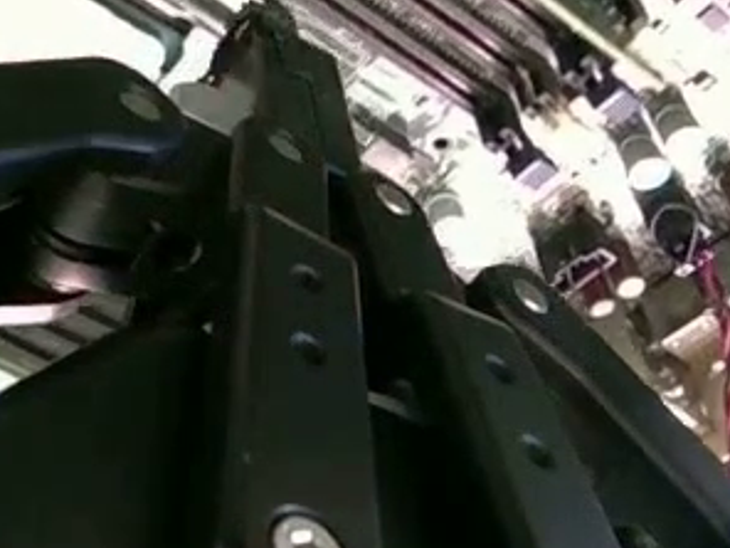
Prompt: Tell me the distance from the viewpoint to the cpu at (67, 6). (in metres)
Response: 0.17 m from the camera.

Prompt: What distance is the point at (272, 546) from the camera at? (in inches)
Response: Maybe 3 in.

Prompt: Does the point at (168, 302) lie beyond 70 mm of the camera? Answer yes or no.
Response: Yes

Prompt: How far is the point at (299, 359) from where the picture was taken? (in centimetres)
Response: Estimated at 8 cm.

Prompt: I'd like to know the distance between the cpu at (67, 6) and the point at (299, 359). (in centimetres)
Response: Around 11 cm.

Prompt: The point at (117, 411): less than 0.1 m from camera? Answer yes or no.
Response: Yes

